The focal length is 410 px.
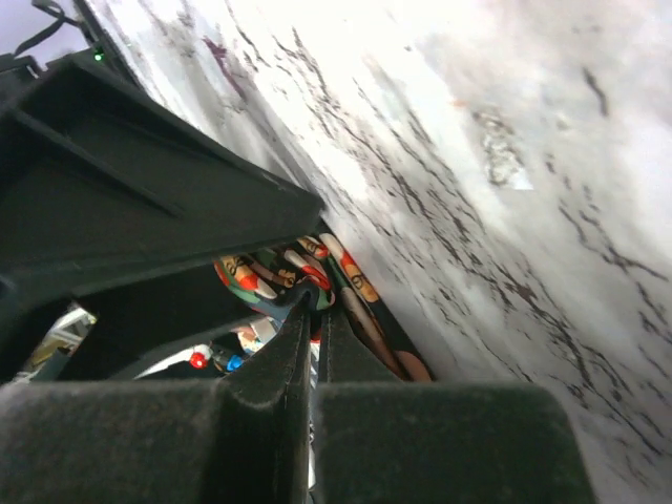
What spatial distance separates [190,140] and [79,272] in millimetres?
46

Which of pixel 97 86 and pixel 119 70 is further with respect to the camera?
pixel 119 70

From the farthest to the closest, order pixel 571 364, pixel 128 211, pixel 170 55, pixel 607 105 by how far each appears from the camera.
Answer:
pixel 170 55 → pixel 128 211 → pixel 571 364 → pixel 607 105

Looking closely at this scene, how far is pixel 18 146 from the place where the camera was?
10.4 centimetres

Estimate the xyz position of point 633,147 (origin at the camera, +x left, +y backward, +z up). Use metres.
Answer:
(-0.028, -0.039, 0.010)

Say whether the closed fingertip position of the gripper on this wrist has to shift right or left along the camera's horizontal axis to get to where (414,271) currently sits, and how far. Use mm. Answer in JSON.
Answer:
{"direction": "right", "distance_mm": 23}

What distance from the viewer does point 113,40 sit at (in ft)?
1.263

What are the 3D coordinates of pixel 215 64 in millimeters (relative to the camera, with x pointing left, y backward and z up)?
(43, -142, 66)

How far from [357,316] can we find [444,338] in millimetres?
32

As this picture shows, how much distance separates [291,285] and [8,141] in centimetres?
8.2

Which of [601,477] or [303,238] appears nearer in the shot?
[601,477]

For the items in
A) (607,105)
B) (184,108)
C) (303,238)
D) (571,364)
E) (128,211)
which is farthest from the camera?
(184,108)

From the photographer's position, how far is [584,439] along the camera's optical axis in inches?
2.79

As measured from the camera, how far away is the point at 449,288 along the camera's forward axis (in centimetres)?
8.4

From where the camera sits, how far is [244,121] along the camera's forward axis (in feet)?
0.488

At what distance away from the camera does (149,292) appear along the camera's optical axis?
0.170 m

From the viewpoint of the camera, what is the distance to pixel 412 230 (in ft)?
0.278

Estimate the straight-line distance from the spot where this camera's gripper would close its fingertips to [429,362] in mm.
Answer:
48

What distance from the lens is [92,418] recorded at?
0.032 m

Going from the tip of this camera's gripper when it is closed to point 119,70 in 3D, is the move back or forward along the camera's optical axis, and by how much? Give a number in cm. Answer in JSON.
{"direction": "forward", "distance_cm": 27.4}

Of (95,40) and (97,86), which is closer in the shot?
(97,86)

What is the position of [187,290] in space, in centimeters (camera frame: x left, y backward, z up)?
(6.3, -17.1, -1.5)

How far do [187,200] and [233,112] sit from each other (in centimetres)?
5.8

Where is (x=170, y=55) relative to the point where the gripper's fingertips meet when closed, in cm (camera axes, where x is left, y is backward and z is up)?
(7.5, -4.8, 11.6)

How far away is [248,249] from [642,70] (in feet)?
0.309

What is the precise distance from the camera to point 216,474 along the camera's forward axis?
36mm

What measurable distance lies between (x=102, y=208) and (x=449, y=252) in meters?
0.089
